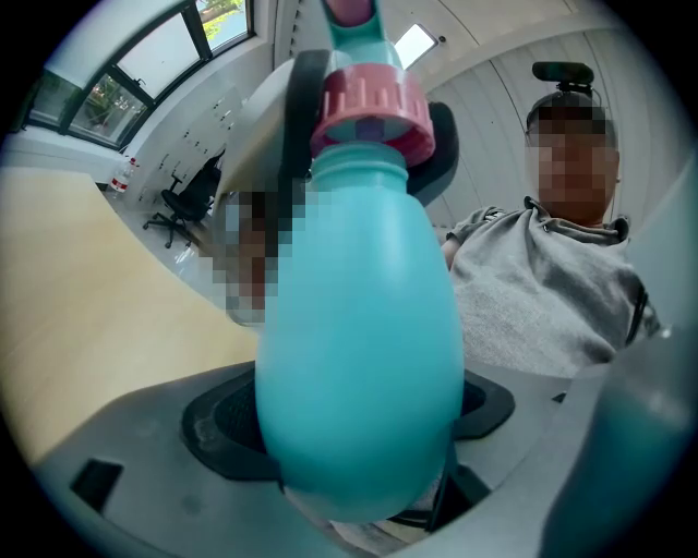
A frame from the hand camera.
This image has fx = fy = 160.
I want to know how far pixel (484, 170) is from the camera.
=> about 1.235m
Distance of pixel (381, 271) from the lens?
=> about 0.057m
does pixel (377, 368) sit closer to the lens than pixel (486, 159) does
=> yes
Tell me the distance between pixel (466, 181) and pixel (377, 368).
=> about 2.277m
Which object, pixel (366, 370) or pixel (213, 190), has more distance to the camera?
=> pixel (213, 190)
